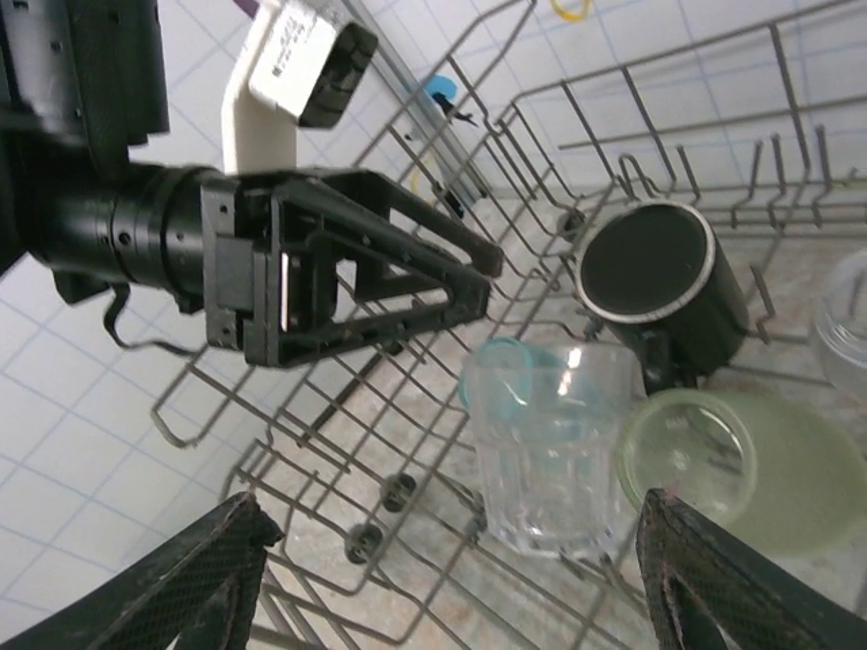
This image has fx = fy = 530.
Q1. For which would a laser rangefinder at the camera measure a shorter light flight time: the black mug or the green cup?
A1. The green cup

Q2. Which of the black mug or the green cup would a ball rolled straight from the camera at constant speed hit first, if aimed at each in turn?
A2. The green cup

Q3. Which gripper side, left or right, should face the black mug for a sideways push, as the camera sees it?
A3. Right

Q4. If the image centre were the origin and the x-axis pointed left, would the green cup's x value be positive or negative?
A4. Negative

